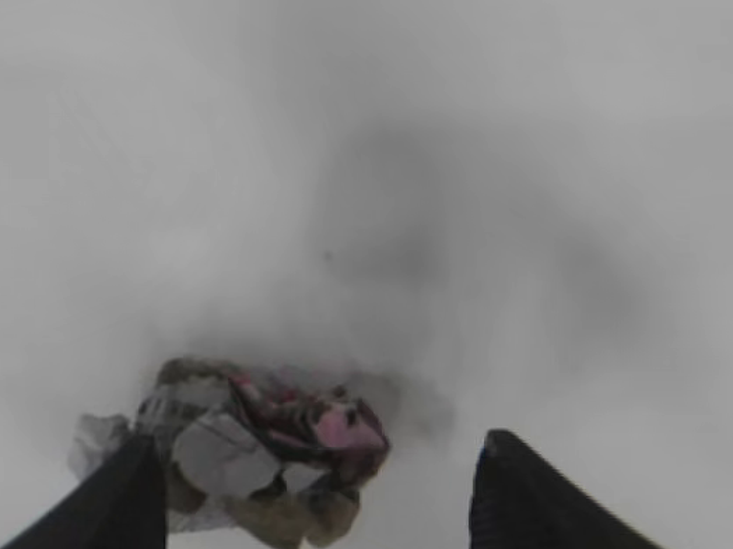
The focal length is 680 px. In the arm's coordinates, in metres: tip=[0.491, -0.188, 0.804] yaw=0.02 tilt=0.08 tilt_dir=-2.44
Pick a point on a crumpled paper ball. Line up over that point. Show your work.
Crumpled paper ball: at (241, 470)
Going straight down, the gripper lands at: (313, 452)
Gap right in the picture ≈ -0.012 m
Gap up in the picture ≈ -0.001 m
Picture right, in the arm's axes = (cos(yaw), sin(yaw)) = (cos(0.02), sin(0.02)) = (1.000, 0.020)
Picture up, in the arm's axes = (-sin(yaw), cos(yaw)) = (-0.020, 1.000)
Move = gap right * picture right + gap up * picture up = -0.012 * (1.000, 0.020) + (-0.001) * (-0.020, 1.000) = (-0.012, -0.001) m
Goal = tip + move = (0.491, -0.188) + (-0.012, -0.001) = (0.479, -0.189) m
Distance to move = sqrt((-0.012)^2 + (-0.001)^2) = 0.012 m
Lined up already (within 0.02 m)? 0.012 < 0.02, so yes
